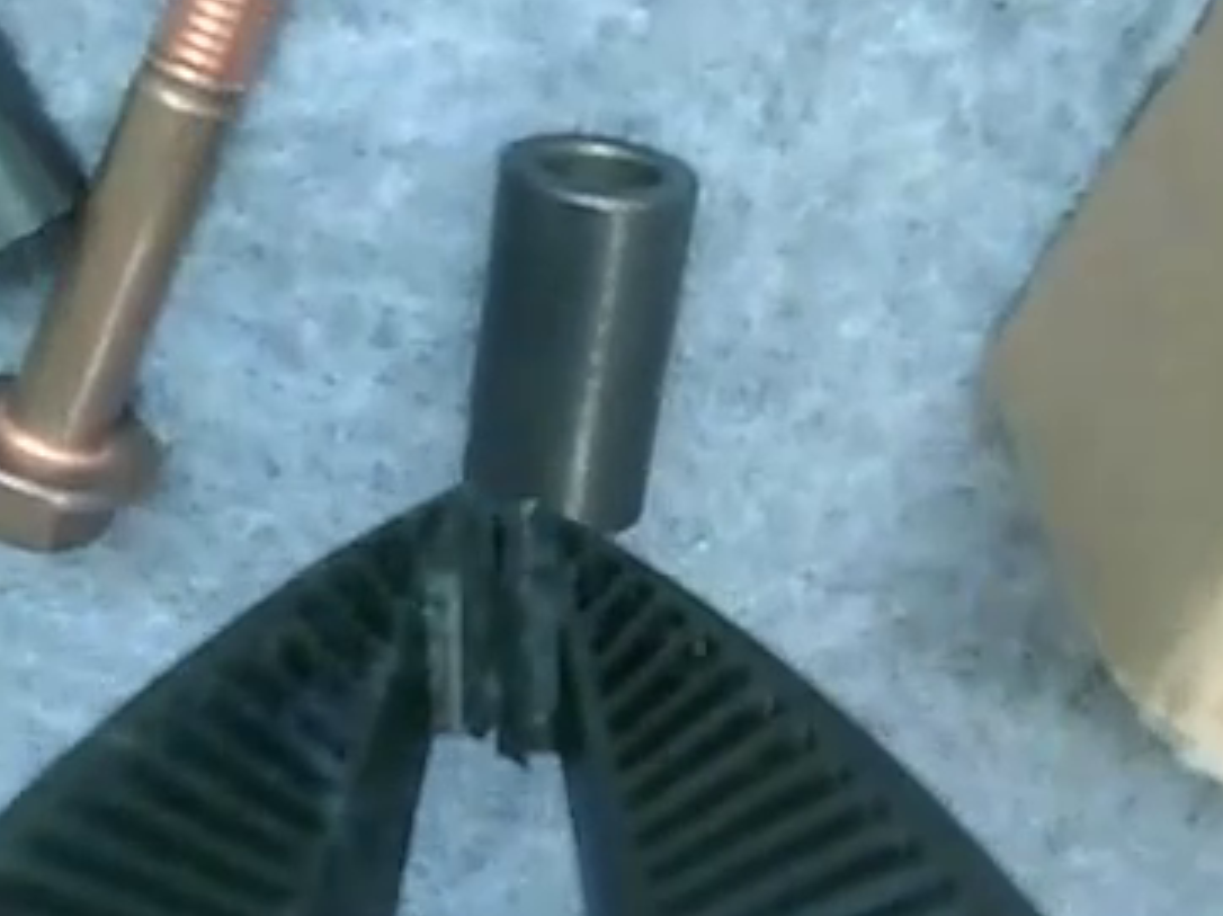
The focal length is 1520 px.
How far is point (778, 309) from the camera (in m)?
0.15
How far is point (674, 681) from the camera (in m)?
0.11
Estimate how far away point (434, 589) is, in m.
0.12
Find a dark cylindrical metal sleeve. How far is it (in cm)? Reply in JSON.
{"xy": [596, 214], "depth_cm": 12.9}
